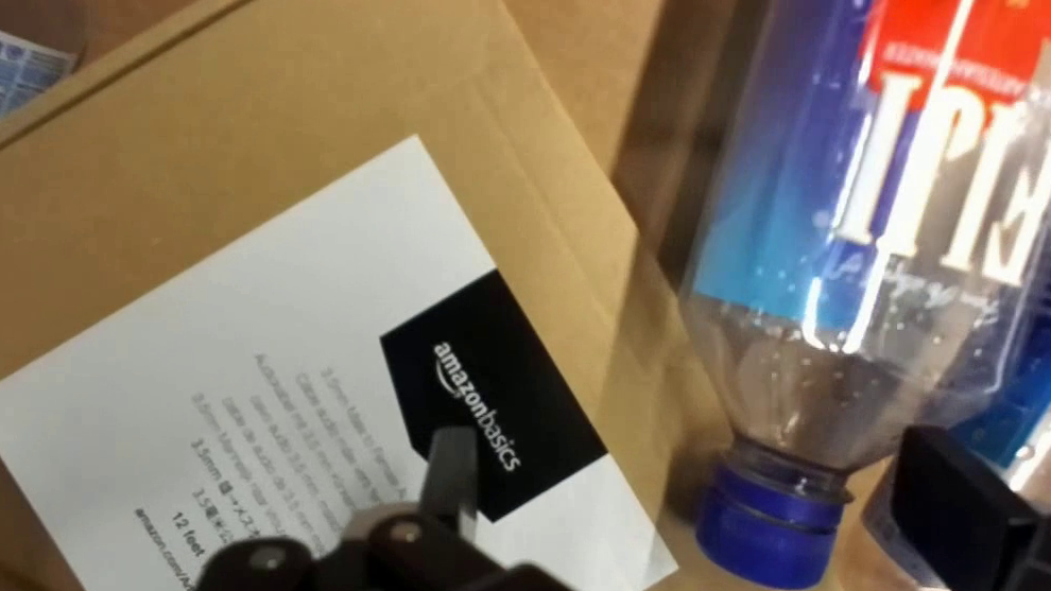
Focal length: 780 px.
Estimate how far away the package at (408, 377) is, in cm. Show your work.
Real span ≈ 17.0 cm
Opposite edges: (78, 574), (635, 242)
Apparent span = √((635 − 78)² + (574 − 242)²) = 648 px
Depth = focal length × real span / apparent span = 780 × 17.0 / 648 = 20.5 cm
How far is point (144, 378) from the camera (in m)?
0.20
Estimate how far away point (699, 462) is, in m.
0.21
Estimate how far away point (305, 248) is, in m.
0.20
